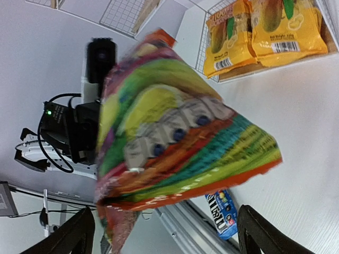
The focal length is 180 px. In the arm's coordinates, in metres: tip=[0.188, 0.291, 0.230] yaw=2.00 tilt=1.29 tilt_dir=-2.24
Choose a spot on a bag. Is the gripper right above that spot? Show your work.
Bag: at (175, 138)
Spot straight below the gripper: (301, 205)
Gap right in the picture ≈ 0.051 m, after correcting for the viewing angle (in raw pixels, the point is left of the landing spot)
Gap up in the picture ≈ 0.022 m
Picture right, in the arm's axes = (cos(yaw), sin(yaw)) = (cos(2.00), sin(2.00)) = (-0.416, 0.909)
Picture up, in the arm's axes = (-sin(yaw), cos(yaw)) = (-0.909, -0.416)
Move = gap right × picture right + gap up × picture up = 0.051 × (-0.416, 0.909) + 0.022 × (-0.909, -0.416) = (-0.041, 0.037) m
Goal = tip + move = (0.188, 0.291) + (-0.041, 0.037) = (0.147, 0.328) m
Length of the move = √((-0.041)² + 0.037²) = 0.055 m
Lined up (within 0.02 m)? 0.055 ≥ 0.02, so no
